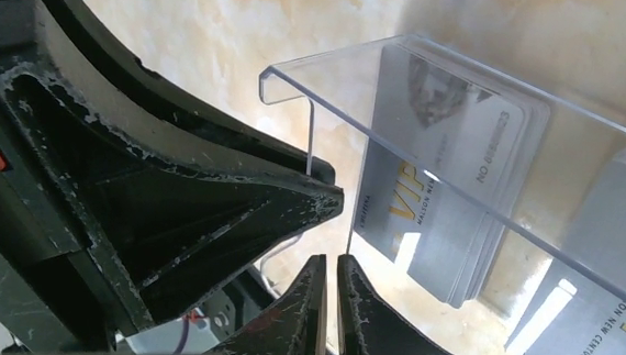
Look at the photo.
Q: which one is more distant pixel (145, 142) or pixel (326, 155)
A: pixel (326, 155)
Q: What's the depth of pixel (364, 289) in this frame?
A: 109 millimetres
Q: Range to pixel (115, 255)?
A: 125 millimetres
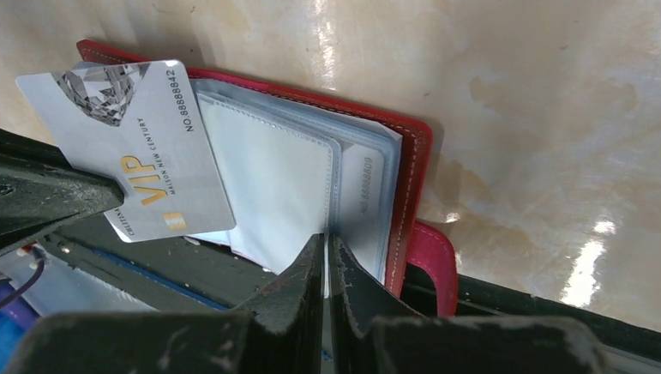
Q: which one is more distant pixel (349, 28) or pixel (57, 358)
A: pixel (349, 28)
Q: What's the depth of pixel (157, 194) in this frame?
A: 163 millimetres
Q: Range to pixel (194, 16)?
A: 129 millimetres
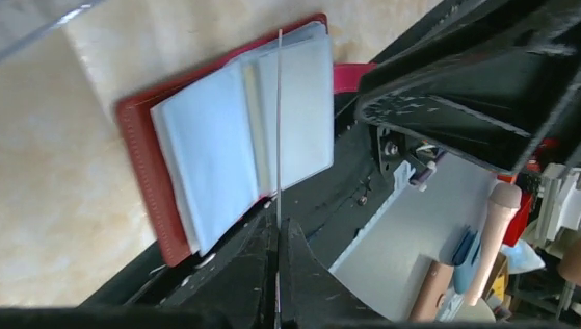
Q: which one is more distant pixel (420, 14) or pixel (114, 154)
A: pixel (420, 14)
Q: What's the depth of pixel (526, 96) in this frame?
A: 199 millimetres
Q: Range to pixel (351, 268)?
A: 441 millimetres
